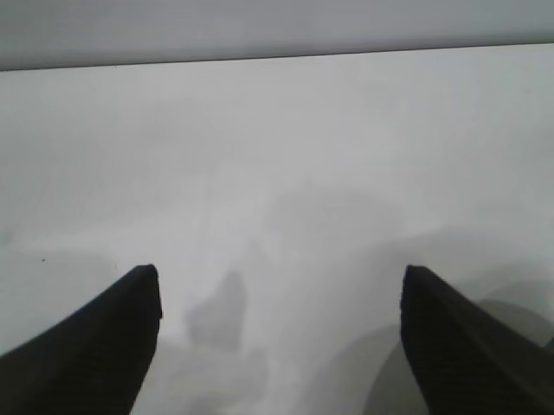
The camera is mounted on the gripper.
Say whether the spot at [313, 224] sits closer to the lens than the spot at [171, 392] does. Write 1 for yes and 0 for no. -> 0
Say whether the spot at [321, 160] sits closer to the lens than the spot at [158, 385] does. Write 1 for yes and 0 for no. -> 0
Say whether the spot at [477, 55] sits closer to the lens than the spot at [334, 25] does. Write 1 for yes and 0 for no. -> 0
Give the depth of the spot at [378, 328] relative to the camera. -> 298 millimeters
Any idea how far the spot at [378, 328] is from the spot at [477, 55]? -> 272 millimeters
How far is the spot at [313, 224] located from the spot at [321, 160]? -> 49 millimeters
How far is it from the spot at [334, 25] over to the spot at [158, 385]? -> 272 millimeters
